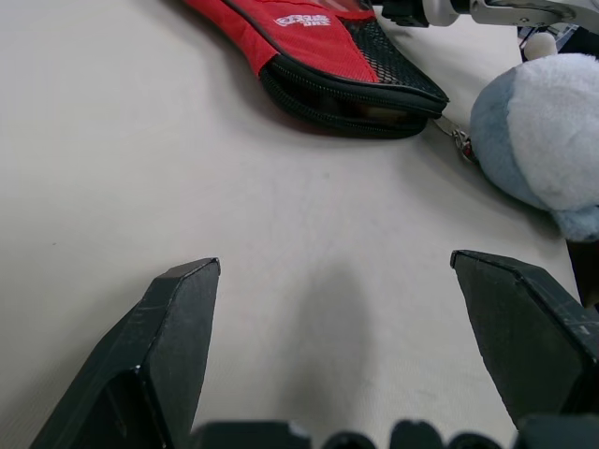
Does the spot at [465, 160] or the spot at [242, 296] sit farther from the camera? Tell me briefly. The farther one is the spot at [465, 160].
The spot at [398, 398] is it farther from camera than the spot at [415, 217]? no
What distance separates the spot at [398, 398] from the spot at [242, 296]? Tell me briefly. Somewhere around 0.059 meters.
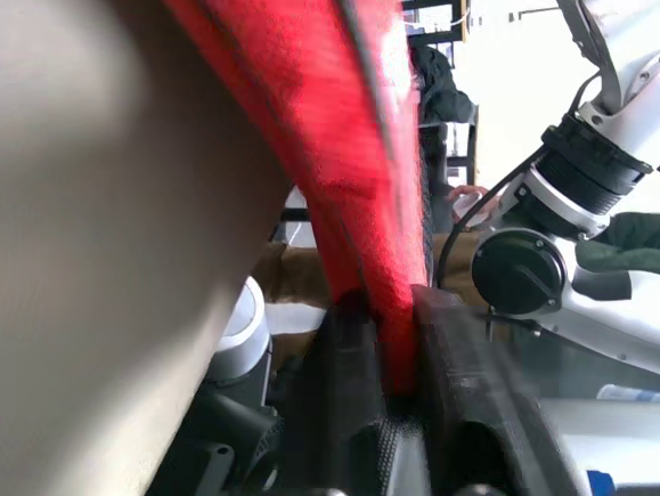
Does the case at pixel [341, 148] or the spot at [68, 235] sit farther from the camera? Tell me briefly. The farther one is the spot at [68, 235].
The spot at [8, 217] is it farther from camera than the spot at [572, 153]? no
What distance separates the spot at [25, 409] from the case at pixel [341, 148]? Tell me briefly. Somewhere around 0.076 meters.
